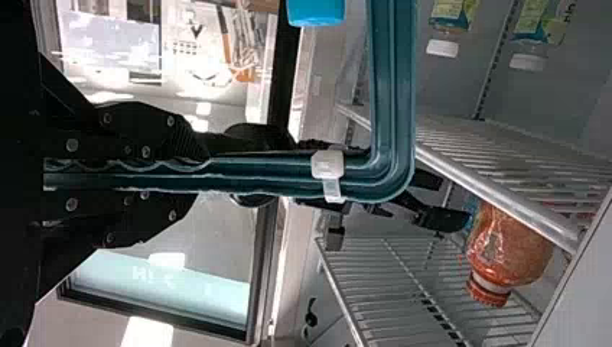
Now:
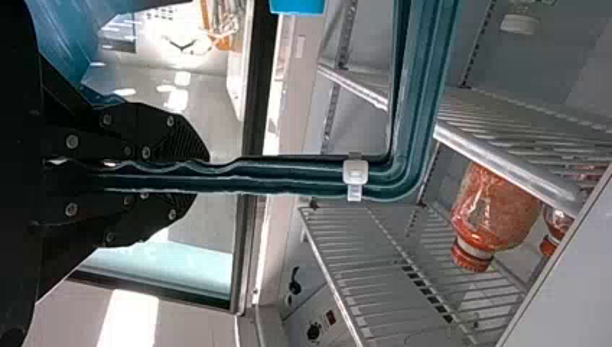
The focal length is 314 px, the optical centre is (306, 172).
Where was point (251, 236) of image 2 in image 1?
[269, 265]
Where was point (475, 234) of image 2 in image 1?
[489, 269]
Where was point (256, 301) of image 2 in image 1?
[272, 333]
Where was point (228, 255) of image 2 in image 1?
[245, 284]
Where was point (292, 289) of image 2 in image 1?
[308, 322]
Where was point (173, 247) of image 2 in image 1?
[191, 276]
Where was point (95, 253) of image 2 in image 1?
[117, 279]
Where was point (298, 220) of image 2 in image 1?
[314, 250]
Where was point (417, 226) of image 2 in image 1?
[435, 258]
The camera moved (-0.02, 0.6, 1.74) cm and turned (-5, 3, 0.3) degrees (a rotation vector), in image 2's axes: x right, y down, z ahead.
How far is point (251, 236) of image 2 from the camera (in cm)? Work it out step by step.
In image 1: (269, 265)
Lens distortion: small
Without the rotation = (269, 265) rotated by (5, -3, -0.3) degrees = (254, 237)
Shift in x = 254 - 251 = 3 px, too small to triangulate
Estimated depth ~ 66.3 cm
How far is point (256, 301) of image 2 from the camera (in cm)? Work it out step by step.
In image 1: (272, 333)
Lens distortion: small
Without the rotation = (272, 333) rotated by (5, -3, -0.3) degrees = (258, 301)
Shift in x = 258 - 256 = 2 px, too small to triangulate
Estimated depth ~ 75.4 cm
